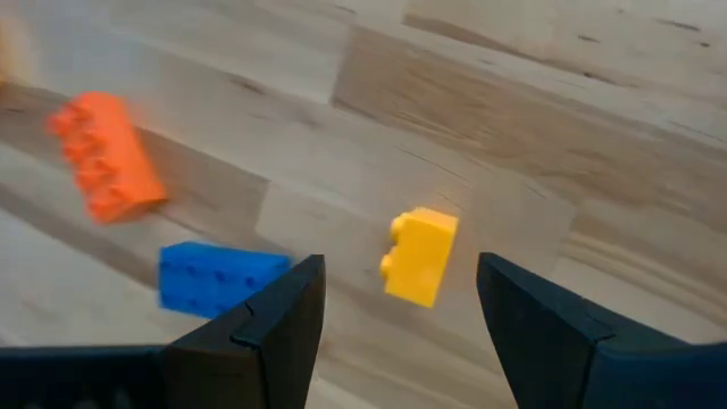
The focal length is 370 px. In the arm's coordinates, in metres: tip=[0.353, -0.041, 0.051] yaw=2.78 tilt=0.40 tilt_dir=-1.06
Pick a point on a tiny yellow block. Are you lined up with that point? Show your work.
Tiny yellow block: at (419, 256)
Going straight down, the gripper lands at: (423, 245)
Offset right in the image ≈ -0.002 m
Offset up in the image ≈ -0.004 m
Image right, in the arm's axes = (cos(yaw), sin(yaw)) = (cos(2.78), sin(2.78)) = (-0.935, 0.354)
Image up, in the arm's axes = (-sin(yaw), cos(yaw)) = (-0.354, -0.935)
Move = offset right · image right + offset up · image up = -0.002 · (-0.935, 0.354) + (-0.004) · (-0.354, -0.935) = (0.003, 0.003) m
New position = tip + move = (0.353, -0.041) + (0.003, 0.003) = (0.356, -0.038) m
Distance to move = √(0.003² + 0.003²) = 0.004 m
Lined up (within 0.02 m)? 0.004 < 0.02, so yes
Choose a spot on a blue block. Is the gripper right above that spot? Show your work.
Blue block: at (216, 278)
Going straight down, the gripper lands at: (423, 245)
Offset right in the image ≈ -0.102 m
Offset up in the image ≈ -0.025 m
Image right, in the arm's axes = (cos(yaw), sin(yaw)) = (cos(2.78), sin(2.78)) = (-0.935, 0.354)
Image up, in the arm's axes = (-sin(yaw), cos(yaw)) = (-0.354, -0.935)
Move = offset right · image right + offset up · image up = -0.102 · (-0.935, 0.354) + (-0.025) · (-0.354, -0.935) = (0.104, -0.013) m
New position = tip + move = (0.353, -0.041) + (0.104, -0.013) = (0.457, -0.054) m
Distance to move = √(0.104² + (-0.013)²) = 0.105 m
Lined up (within 0.02 m)? 0.105 ≥ 0.02, so no
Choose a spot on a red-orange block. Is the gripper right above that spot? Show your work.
Red-orange block: at (108, 153)
Going straight down, the gripper lands at: (423, 245)
Offset right in the image ≈ -0.165 m
Offset up in the image ≈ 0.036 m
Image right, in the arm's axes = (cos(yaw), sin(yaw)) = (cos(2.78), sin(2.78)) = (-0.935, 0.354)
Image up, in the arm's axes = (-sin(yaw), cos(yaw)) = (-0.354, -0.935)
Move = offset right · image right + offset up · image up = -0.165 · (-0.935, 0.354) + 0.036 · (-0.354, -0.935) = (0.142, -0.092) m
New position = tip + move = (0.353, -0.041) + (0.142, -0.092) = (0.495, -0.133) m
Distance to move = √(0.142² + (-0.092)²) = 0.169 m
Lined up (within 0.02 m)? 0.169 ≥ 0.02, so no
